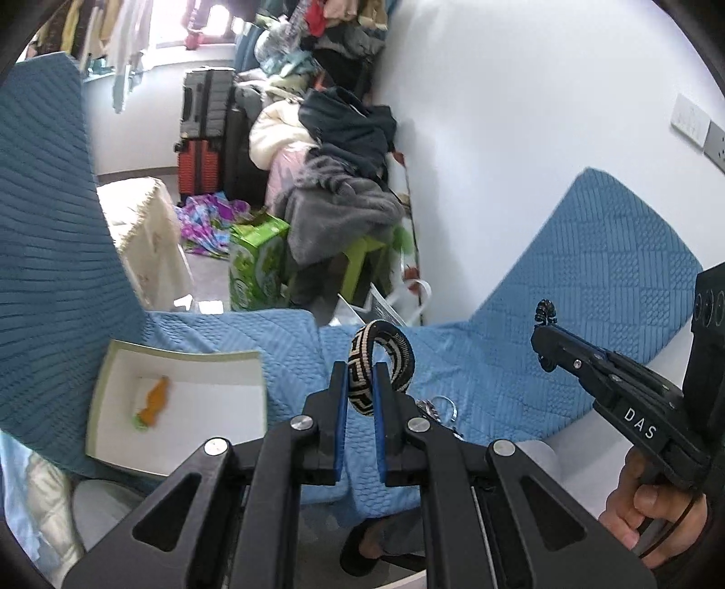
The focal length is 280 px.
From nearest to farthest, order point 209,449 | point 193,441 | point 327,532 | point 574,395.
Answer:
point 209,449
point 193,441
point 574,395
point 327,532

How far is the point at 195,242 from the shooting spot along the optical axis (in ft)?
3.741

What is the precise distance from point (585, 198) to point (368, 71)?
129.8cm

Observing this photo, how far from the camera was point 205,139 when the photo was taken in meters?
1.130

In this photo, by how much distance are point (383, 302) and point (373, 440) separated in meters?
0.482

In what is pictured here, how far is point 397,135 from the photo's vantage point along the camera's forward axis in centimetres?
103.6

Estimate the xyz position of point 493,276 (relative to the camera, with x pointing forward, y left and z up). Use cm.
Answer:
(66.8, -35.1, 5.9)

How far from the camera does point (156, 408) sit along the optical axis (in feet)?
1.048

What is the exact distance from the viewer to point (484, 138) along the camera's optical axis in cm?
63.4

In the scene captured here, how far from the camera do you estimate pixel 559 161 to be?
43.6cm

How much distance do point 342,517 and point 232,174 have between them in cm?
150.3

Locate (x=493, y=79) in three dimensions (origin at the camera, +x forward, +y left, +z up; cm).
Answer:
(54.1, -38.6, 63.0)

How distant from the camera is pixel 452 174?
77.5 centimetres

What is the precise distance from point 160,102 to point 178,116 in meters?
0.204

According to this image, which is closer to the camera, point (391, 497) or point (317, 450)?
point (317, 450)

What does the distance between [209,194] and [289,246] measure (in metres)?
0.847

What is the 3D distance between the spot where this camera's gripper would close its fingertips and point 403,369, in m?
0.028

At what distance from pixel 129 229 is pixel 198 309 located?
596 millimetres

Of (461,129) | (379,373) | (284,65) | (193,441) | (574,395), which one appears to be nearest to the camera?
(379,373)

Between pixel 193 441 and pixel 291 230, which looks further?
pixel 291 230

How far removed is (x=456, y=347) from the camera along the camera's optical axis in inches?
24.26

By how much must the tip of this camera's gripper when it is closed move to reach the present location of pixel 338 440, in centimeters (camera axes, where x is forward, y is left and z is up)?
(-5.5, 0.6, -0.7)

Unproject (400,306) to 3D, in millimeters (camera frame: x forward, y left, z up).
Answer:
(891, -135, -23)

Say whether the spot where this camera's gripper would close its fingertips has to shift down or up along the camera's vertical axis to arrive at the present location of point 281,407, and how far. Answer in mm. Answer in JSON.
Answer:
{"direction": "down", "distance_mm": 135}

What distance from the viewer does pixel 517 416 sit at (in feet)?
1.561

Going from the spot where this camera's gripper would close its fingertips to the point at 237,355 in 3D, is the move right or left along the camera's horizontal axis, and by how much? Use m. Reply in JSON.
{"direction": "left", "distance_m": 0.159}
